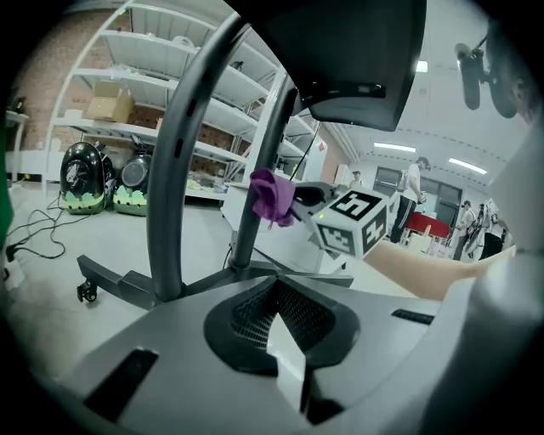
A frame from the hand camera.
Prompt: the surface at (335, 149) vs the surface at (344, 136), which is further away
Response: the surface at (335, 149)

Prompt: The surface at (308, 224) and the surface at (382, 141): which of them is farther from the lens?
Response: the surface at (382, 141)

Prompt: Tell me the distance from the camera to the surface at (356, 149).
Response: 4.07 metres

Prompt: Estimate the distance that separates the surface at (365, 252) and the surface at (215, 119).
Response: 1.74 metres

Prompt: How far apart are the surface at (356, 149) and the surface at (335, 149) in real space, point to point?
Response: 1.31 metres

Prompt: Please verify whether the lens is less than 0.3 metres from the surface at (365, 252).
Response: yes

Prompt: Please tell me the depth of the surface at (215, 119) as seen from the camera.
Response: 1.19 metres

